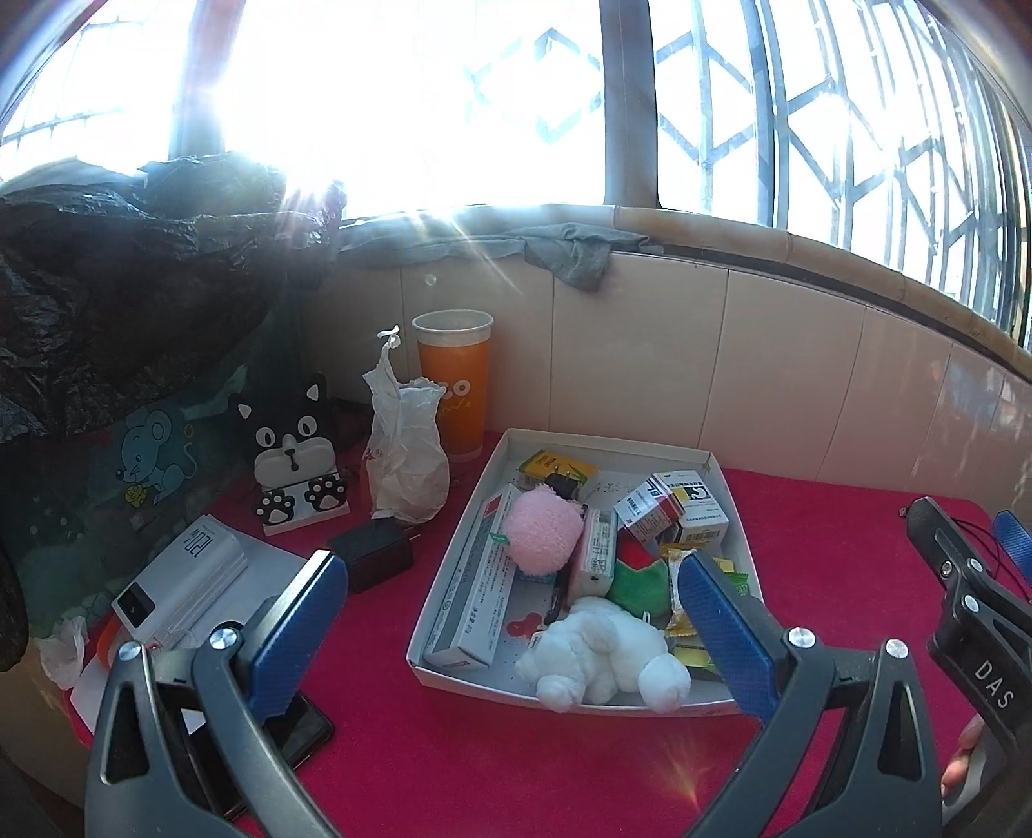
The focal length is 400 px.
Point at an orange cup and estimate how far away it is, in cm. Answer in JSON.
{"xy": [453, 338], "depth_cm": 38.7}
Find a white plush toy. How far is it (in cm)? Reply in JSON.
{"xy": [596, 653], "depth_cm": 20.7}
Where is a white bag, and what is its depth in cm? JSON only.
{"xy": [406, 463], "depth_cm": 33.6}
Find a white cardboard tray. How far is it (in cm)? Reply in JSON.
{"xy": [625, 463], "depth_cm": 45.7}
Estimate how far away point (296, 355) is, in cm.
51.7
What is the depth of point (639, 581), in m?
0.266
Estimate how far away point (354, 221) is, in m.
0.590
